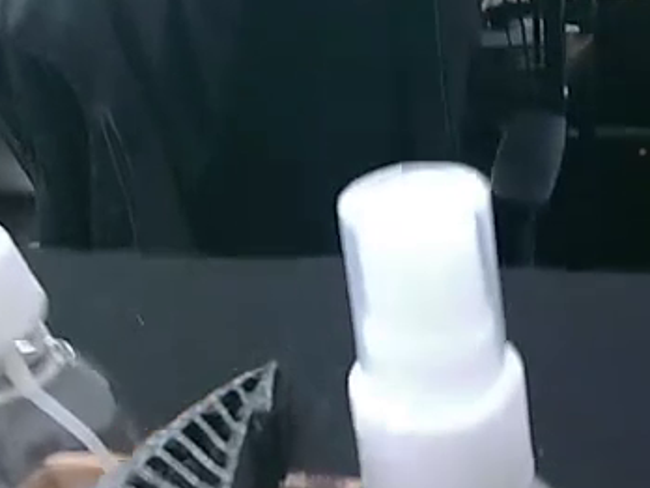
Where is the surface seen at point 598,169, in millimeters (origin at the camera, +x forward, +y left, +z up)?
(1588, -521, 142)

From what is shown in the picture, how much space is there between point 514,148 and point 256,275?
539mm

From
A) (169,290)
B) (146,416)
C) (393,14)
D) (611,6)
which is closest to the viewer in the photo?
(146,416)

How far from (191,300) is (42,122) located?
0.365m

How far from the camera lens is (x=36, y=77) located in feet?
2.152

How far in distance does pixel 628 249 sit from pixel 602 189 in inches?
5.17

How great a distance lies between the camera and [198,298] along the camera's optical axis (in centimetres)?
37.1

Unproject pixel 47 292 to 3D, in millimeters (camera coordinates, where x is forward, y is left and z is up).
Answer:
(399, 127, -22)

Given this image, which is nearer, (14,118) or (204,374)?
(204,374)

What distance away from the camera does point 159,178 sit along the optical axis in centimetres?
69.0

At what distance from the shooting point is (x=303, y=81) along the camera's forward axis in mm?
661

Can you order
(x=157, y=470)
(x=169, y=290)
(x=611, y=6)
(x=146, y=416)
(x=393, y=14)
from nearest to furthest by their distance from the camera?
(x=157, y=470), (x=146, y=416), (x=169, y=290), (x=393, y=14), (x=611, y=6)

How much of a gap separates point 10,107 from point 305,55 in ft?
0.784

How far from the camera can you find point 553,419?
0.276 meters

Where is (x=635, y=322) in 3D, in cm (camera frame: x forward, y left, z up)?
(31.6, -11.8, -3.0)

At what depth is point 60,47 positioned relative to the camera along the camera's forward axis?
0.636 meters

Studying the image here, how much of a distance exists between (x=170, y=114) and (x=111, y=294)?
0.301m

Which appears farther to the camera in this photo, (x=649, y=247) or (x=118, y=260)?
(x=649, y=247)

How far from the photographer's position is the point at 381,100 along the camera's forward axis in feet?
2.242

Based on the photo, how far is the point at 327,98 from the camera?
674 millimetres

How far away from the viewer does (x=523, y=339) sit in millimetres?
318

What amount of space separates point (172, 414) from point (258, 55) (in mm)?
393

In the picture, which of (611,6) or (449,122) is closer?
(449,122)
